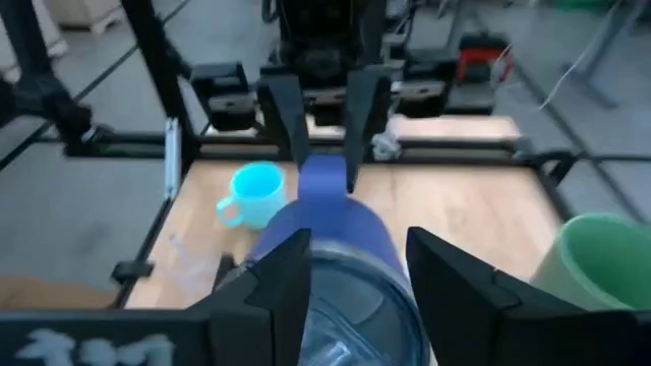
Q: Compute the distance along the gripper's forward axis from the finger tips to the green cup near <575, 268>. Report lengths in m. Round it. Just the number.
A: 0.10
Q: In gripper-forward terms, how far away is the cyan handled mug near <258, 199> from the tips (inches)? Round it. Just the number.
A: 15
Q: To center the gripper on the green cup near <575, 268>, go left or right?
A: right
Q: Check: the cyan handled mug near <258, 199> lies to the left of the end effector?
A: Yes.
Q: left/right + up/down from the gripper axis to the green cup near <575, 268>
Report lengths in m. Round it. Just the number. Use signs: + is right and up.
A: (0.16, -0.08)
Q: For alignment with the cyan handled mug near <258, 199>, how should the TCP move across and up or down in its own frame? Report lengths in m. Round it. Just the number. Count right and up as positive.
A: (-0.12, -0.15)
